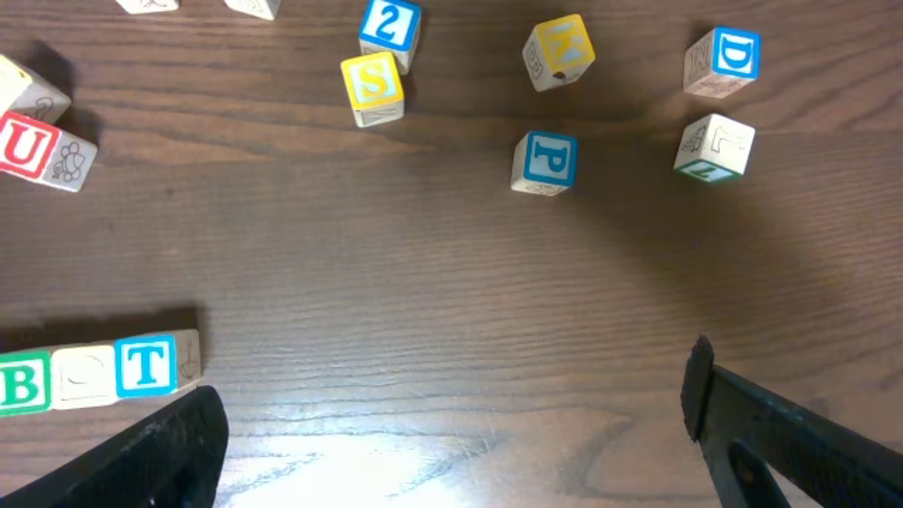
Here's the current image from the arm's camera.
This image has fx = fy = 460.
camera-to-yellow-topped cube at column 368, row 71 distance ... 25.6 centimeters.
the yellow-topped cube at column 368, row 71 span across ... 2.9 centimeters.
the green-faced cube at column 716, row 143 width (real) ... 3.9 centimeters.
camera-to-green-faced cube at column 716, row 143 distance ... 27.5 centimeters.
